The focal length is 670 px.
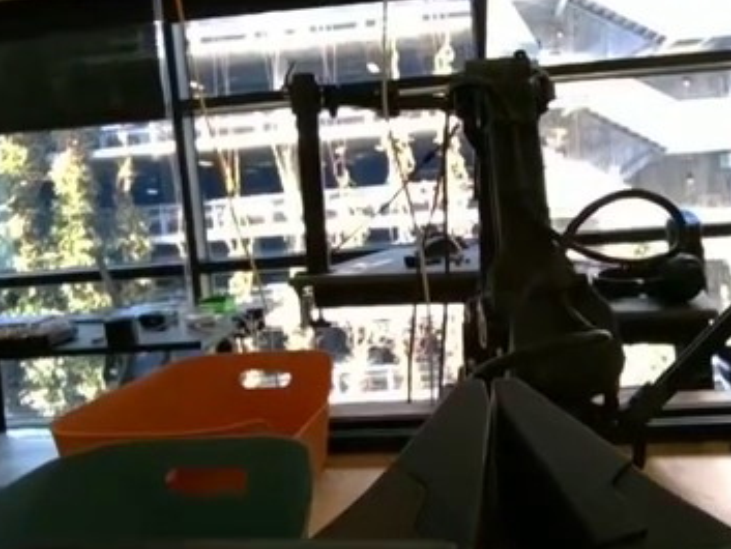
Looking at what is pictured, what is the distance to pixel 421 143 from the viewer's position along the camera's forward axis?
9.444 feet

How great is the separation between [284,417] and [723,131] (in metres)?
2.97

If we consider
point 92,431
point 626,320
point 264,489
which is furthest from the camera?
point 626,320

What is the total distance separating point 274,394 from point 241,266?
2.61m

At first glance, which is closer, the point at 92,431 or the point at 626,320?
the point at 92,431

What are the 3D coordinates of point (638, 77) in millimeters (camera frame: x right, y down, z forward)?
(1263, -909, 3011)

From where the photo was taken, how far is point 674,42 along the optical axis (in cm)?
296.4

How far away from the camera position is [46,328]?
2.27 meters

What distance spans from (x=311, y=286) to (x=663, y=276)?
26.03 inches

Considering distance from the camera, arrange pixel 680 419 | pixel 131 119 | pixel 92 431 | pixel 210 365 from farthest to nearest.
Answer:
pixel 131 119
pixel 210 365
pixel 680 419
pixel 92 431

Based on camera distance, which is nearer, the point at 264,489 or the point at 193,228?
the point at 264,489

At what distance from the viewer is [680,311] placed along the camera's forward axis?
1.10 metres

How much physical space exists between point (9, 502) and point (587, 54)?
309.3 centimetres

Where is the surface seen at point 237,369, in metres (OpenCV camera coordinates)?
(-0.145, 0.109, 0.780)

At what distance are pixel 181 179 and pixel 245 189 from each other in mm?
305

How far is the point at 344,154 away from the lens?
9.914ft

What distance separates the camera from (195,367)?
0.78 m

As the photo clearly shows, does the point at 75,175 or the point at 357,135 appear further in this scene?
the point at 75,175

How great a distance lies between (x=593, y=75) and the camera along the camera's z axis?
303.3 cm

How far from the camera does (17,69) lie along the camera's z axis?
3.28 m

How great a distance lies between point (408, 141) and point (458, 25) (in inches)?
23.62

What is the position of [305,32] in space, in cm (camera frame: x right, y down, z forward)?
(-26.6, -109.8, 309.5)

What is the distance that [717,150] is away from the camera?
3008mm
